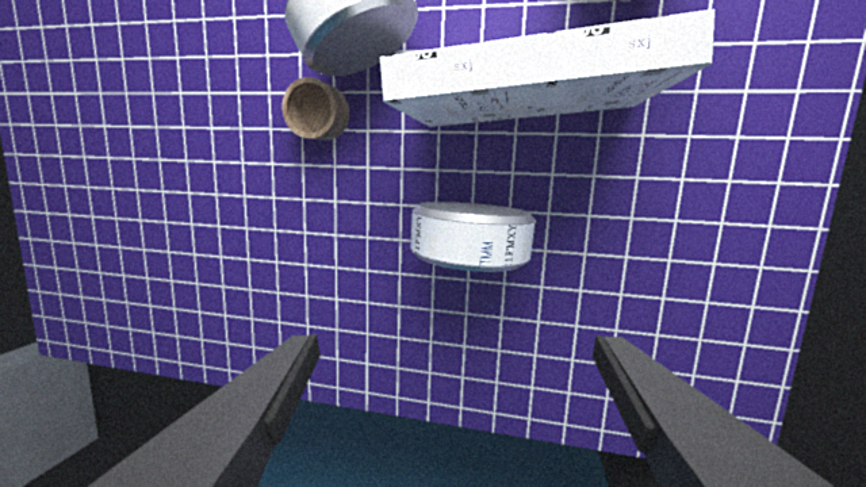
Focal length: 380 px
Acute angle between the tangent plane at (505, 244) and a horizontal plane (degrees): 36°
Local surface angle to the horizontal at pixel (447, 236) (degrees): 15°
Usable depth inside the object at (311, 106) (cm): 2.3 cm
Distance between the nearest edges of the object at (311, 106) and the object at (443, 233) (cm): 9.4 cm
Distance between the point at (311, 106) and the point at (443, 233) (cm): 17.5 cm
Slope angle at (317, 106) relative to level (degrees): 0°
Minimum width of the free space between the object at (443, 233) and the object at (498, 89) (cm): 5.8 cm
